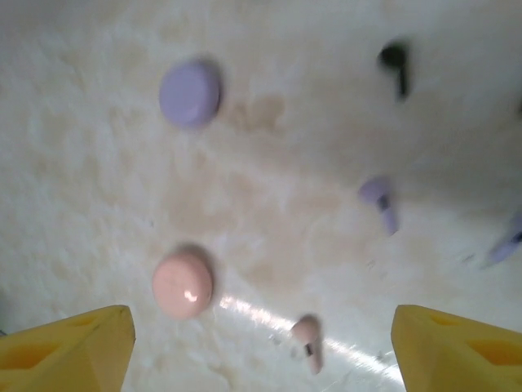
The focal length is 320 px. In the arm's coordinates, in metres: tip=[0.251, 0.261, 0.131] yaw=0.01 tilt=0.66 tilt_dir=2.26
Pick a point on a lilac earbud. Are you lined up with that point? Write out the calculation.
Lilac earbud: at (379, 201)
Spot straight below the gripper: (346, 263)
Gap right in the image: about 0.021 m
Gap up in the image: about 0.038 m
Image right, in the arm's axes = (cos(yaw), sin(yaw)) = (cos(0.01), sin(0.01)) = (1.000, 0.010)
Image up, in the arm's axes = (-sin(yaw), cos(yaw)) = (-0.010, 1.000)
Move = gap right * image right + gap up * image up = 0.021 * (1.000, 0.010) + 0.038 * (-0.010, 1.000) = (0.021, 0.038) m
Target = tip + move = (0.251, 0.261) + (0.021, 0.038) = (0.272, 0.299) m
Distance to move = sqrt(0.021^2 + 0.038^2) = 0.043 m
Lined up (within 0.02 m)? 0.043 >= 0.02, so no
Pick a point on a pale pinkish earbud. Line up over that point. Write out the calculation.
Pale pinkish earbud: at (308, 341)
Spot straight below the gripper: (346, 263)
Gap right in the image: about -0.024 m
Gap up in the image: about -0.051 m
Image right, in the arm's axes = (cos(yaw), sin(yaw)) = (cos(0.01), sin(0.01)) = (1.000, 0.010)
Image up, in the arm's axes = (-sin(yaw), cos(yaw)) = (-0.010, 1.000)
Move = gap right * image right + gap up * image up = -0.024 * (1.000, 0.010) + (-0.051) * (-0.010, 1.000) = (-0.023, -0.051) m
Target = tip + move = (0.251, 0.261) + (-0.023, -0.051) = (0.228, 0.210) m
Distance to move = sqrt((-0.023)^2 + (-0.051)^2) = 0.056 m
Already lined up (within 0.02 m)? 0.056 >= 0.02, so no
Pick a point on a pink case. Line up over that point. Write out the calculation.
Pink case: at (183, 283)
Spot straight below the gripper: (346, 263)
Gap right in the image: about -0.113 m
Gap up in the image: about -0.019 m
Image right, in the arm's axes = (cos(yaw), sin(yaw)) = (cos(0.01), sin(0.01)) = (1.000, 0.010)
Image up, in the arm's axes = (-sin(yaw), cos(yaw)) = (-0.010, 1.000)
Move = gap right * image right + gap up * image up = -0.113 * (1.000, 0.010) + (-0.019) * (-0.010, 1.000) = (-0.113, -0.020) m
Target = tip + move = (0.251, 0.261) + (-0.113, -0.020) = (0.138, 0.241) m
Distance to move = sqrt((-0.113)^2 + (-0.020)^2) = 0.115 m
Already lined up (within 0.02 m)? 0.115 >= 0.02, so no
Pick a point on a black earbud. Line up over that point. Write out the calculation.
Black earbud: at (395, 65)
Spot straight below the gripper: (346, 263)
Gap right in the image: about 0.033 m
Gap up in the image: about 0.116 m
Image right, in the arm's axes = (cos(yaw), sin(yaw)) = (cos(0.01), sin(0.01)) = (1.000, 0.010)
Image up, in the arm's axes = (-sin(yaw), cos(yaw)) = (-0.010, 1.000)
Move = gap right * image right + gap up * image up = 0.033 * (1.000, 0.010) + 0.116 * (-0.010, 1.000) = (0.032, 0.116) m
Target = tip + move = (0.251, 0.261) + (0.032, 0.116) = (0.283, 0.377) m
Distance to move = sqrt(0.032^2 + 0.116^2) = 0.120 m
Already lined up (within 0.02 m)? 0.120 >= 0.02, so no
